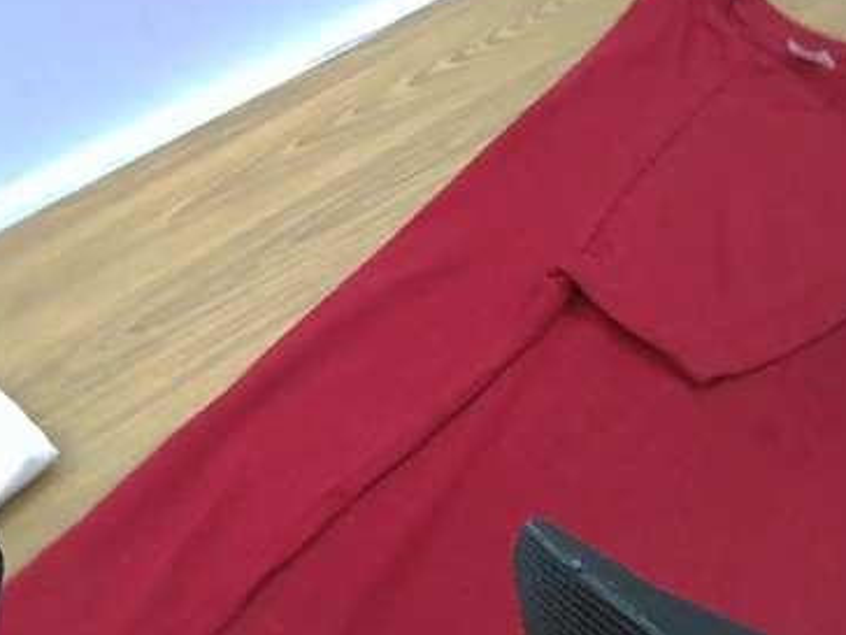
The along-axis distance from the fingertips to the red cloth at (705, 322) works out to 26.4 cm.
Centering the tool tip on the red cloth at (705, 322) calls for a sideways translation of 22.4 cm right.
